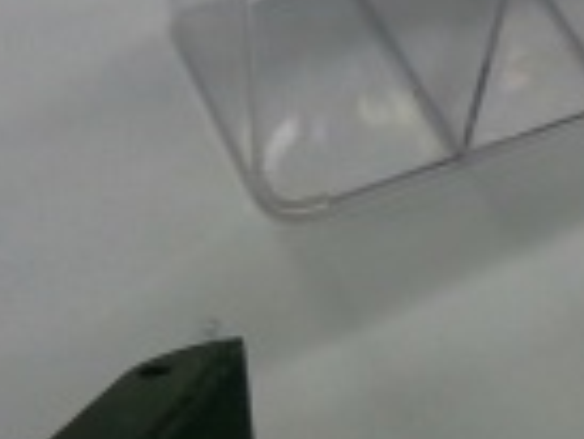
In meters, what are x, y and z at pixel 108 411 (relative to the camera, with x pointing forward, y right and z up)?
(0.087, -0.016, -0.017)

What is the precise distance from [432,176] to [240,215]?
4.0 centimetres

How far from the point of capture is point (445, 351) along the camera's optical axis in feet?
0.574

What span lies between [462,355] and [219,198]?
5.8cm

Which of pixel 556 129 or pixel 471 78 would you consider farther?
pixel 556 129

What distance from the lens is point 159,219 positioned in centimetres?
19.2

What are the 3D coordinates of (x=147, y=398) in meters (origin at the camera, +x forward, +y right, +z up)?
(0.089, -0.013, -0.017)

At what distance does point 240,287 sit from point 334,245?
2.0 cm

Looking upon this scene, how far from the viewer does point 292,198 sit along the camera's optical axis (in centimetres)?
19.0

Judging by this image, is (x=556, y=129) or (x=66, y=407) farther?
(x=556, y=129)

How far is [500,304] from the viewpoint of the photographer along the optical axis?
0.181m

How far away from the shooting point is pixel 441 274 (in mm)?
184

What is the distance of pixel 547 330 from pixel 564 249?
0.020 m

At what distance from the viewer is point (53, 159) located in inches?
7.86

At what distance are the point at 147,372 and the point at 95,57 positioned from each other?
0.129 m

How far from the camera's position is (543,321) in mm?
178

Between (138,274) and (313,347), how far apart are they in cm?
3.5

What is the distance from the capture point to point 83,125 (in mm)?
204

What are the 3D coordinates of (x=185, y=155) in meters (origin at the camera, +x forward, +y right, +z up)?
(0.200, -0.020, 0.012)

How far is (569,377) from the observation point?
0.172 m
